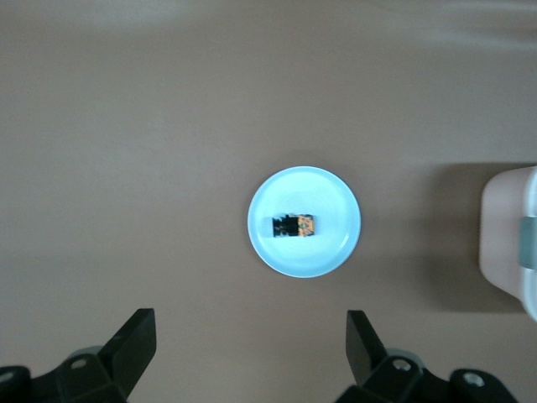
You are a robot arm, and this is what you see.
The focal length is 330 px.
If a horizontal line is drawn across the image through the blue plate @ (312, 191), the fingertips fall below it.
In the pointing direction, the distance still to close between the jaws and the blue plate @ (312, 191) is 39.2 centimetres.
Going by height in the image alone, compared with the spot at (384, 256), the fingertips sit lower.
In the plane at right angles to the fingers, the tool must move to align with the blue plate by 7.9 centimetres right and 5.2 centimetres up.
